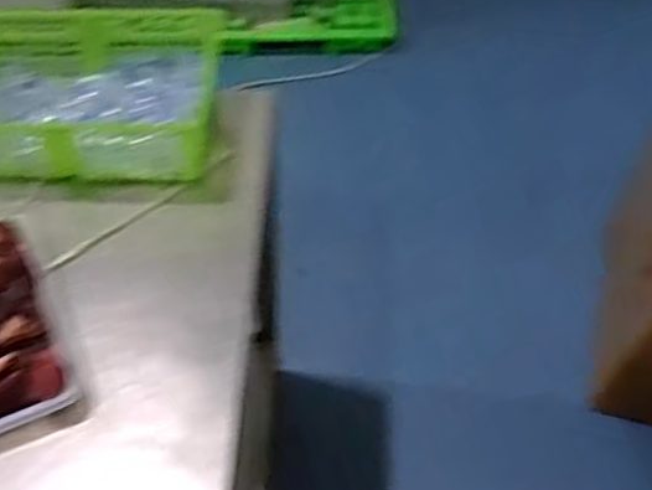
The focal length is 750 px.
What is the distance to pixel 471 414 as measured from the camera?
1349 mm

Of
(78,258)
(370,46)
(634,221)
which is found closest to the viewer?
(78,258)

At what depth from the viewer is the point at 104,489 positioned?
0.67 metres

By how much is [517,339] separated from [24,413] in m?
0.92

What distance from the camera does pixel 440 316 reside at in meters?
1.38

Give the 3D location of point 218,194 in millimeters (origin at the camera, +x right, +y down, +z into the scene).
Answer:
(-125, -59, 875)

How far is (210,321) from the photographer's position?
2.454 feet

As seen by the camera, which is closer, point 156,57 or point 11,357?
point 11,357

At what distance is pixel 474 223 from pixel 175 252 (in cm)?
69.4

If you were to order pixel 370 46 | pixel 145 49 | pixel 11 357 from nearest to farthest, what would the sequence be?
pixel 11 357
pixel 145 49
pixel 370 46

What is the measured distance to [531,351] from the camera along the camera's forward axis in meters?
1.36

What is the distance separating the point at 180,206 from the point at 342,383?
23.68 inches

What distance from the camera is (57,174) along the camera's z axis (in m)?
0.84

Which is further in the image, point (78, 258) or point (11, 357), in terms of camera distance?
point (78, 258)

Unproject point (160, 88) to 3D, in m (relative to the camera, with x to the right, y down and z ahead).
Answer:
(-0.208, -0.195, 0.941)

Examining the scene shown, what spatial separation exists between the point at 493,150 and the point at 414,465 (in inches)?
22.16

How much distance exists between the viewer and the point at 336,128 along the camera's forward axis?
146.3 centimetres

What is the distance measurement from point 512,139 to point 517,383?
419 millimetres

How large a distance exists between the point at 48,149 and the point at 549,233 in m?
0.87

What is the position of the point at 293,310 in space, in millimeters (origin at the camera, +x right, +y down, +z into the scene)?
(-61, 119, 1361)

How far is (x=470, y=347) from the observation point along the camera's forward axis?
137.1 cm

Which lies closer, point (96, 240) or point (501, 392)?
point (96, 240)

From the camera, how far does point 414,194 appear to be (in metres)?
1.41
